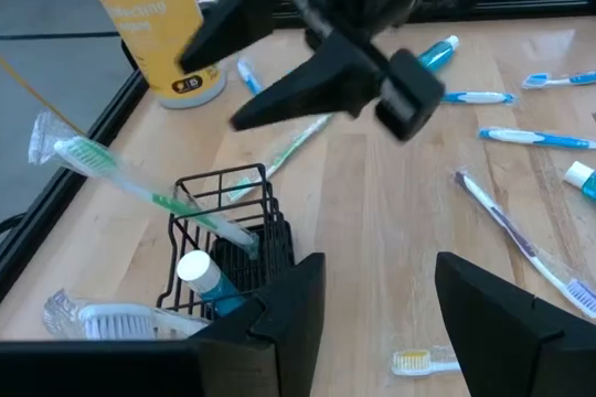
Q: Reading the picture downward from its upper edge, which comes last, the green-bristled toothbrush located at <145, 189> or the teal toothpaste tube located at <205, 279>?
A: the teal toothpaste tube
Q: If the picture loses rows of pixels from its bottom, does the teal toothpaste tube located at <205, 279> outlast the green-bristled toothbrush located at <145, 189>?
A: no
